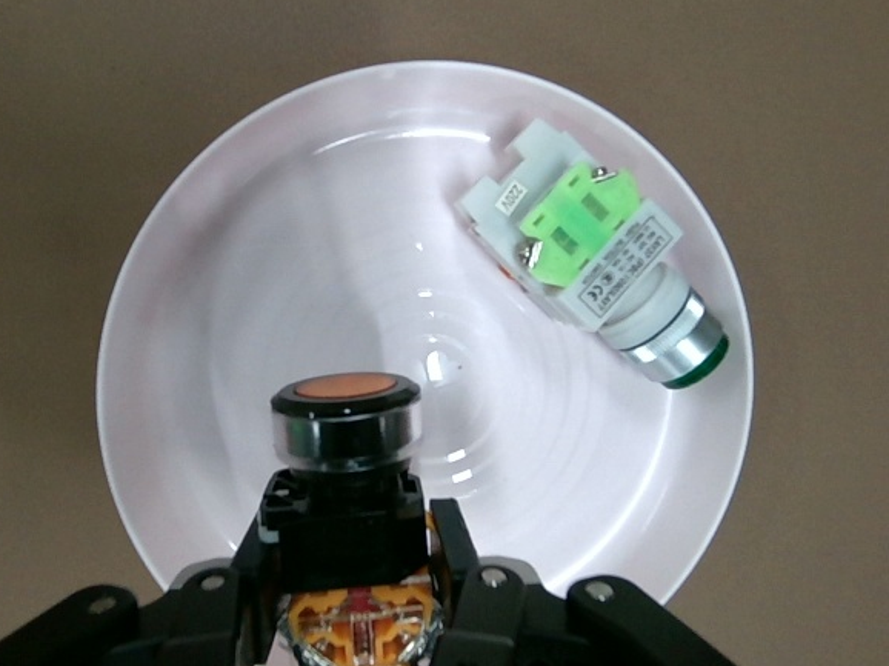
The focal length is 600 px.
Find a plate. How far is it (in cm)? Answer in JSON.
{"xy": [309, 251], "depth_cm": 17.3}
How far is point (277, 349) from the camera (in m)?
0.175
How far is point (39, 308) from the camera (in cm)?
17.0
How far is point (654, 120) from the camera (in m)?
0.183
